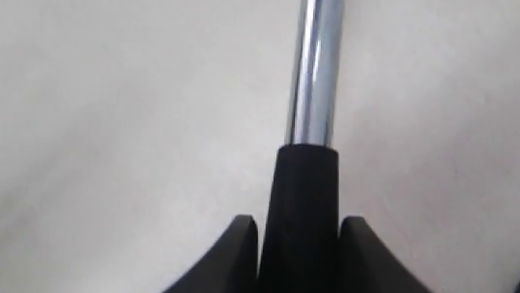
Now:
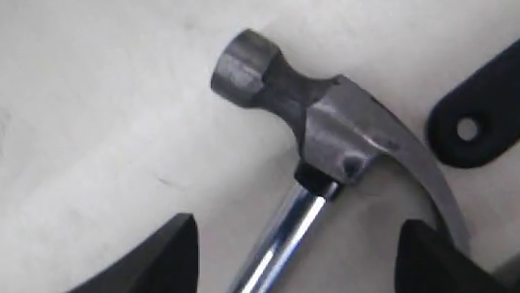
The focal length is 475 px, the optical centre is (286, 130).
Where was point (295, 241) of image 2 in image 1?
out of view
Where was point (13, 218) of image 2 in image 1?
out of view
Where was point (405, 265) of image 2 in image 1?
on the gripper
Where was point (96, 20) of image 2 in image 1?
[210, 224]
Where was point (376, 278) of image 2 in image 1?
out of view
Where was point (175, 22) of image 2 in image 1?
hidden
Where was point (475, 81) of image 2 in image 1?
out of view
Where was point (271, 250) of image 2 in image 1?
out of view
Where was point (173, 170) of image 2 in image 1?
out of view
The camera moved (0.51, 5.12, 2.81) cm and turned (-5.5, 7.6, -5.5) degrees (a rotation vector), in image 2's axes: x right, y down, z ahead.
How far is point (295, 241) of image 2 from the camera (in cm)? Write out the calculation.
In image 1: out of view, so can't triangulate
Estimated depth: about 15.6 cm
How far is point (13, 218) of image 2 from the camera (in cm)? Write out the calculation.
In image 1: out of view, so can't triangulate
Estimated depth: about 16.7 cm
